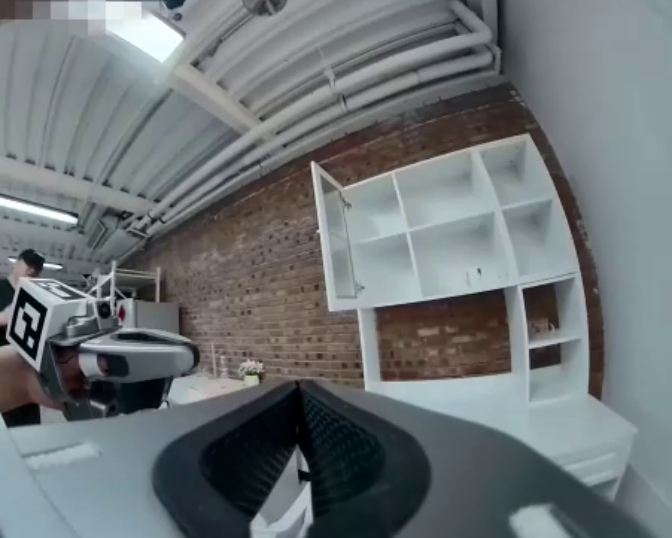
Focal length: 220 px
The surface at (301, 349) is at a depth of 148 cm.
The surface at (164, 282) is at a depth of 233 cm.
The surface at (286, 260) is at a depth of 162 cm.
The surface at (239, 355) is at a depth of 170 cm.
The surface at (349, 313) is at a depth of 139 cm.
The surface at (265, 173) is at a depth of 182 cm.
